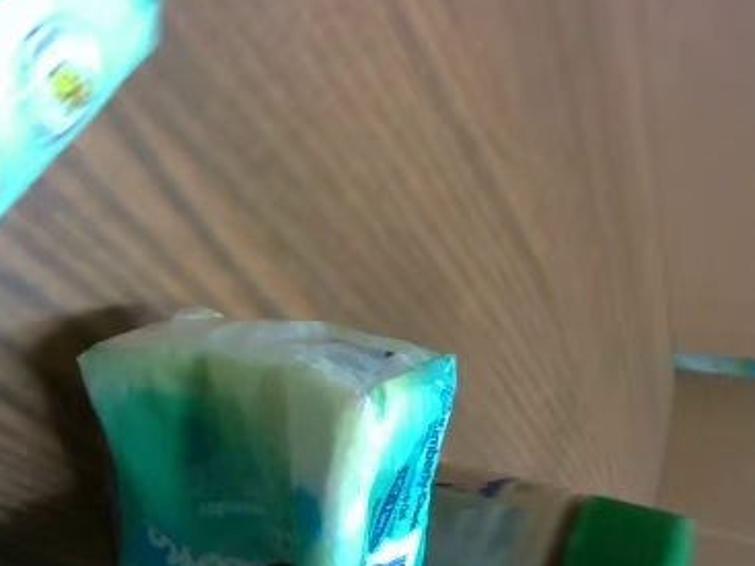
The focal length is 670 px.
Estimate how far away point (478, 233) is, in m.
0.250
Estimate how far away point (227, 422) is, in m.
0.089
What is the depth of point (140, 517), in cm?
10.5
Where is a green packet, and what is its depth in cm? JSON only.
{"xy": [276, 416], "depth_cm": 8.3}
